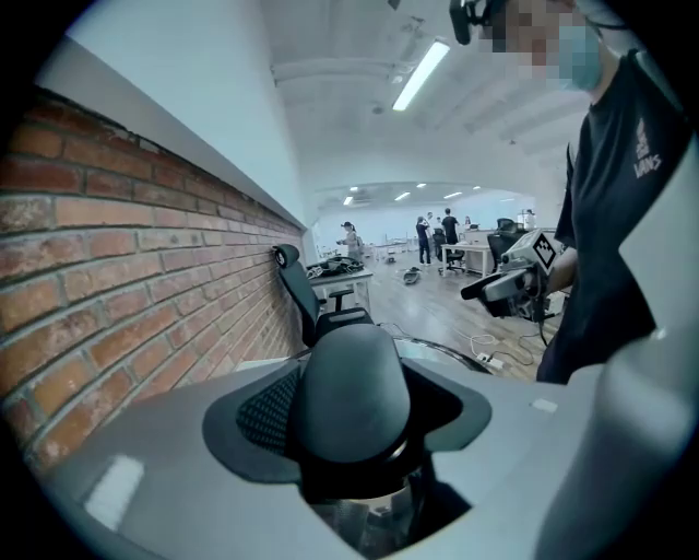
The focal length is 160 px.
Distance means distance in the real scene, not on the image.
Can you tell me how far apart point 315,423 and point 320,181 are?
3.280 meters

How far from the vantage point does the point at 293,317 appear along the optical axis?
1377 mm

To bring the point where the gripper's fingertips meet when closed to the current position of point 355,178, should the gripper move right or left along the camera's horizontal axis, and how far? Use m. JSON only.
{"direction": "right", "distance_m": 0.109}

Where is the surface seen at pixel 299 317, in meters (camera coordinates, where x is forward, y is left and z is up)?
(1.608, 0.500, -0.401)

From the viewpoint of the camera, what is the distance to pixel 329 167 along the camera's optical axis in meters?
2.637

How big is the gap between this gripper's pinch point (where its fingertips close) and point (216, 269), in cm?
61.6

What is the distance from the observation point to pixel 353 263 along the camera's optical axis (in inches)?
79.79

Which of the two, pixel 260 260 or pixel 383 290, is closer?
pixel 260 260

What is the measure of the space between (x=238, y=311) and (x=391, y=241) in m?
5.413

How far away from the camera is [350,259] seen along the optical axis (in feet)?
6.889

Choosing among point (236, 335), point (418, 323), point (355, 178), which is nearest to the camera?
point (236, 335)

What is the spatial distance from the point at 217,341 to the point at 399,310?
2.479m

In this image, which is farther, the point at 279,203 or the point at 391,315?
the point at 391,315

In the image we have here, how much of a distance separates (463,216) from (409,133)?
11.182ft

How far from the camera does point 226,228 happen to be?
22.79 inches

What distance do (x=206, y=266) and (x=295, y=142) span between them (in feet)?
10.123

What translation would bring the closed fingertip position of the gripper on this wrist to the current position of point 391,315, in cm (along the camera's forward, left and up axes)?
(235.0, -64.6, -52.2)

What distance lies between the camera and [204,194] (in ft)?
1.430

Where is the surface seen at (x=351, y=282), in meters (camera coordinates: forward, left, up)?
(1.703, -0.021, -0.046)

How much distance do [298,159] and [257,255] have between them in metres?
2.617

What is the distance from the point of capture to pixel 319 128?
2.272 meters

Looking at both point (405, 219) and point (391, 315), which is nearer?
point (391, 315)

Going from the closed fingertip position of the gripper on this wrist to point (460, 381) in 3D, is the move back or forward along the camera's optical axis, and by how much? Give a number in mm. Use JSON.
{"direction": "back", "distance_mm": 44}

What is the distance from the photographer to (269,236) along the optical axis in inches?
44.19

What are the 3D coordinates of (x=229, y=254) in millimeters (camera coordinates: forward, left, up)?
(590, 492, 99)

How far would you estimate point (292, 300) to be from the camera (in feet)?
4.780

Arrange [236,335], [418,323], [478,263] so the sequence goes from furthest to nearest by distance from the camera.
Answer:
[478,263] > [418,323] > [236,335]
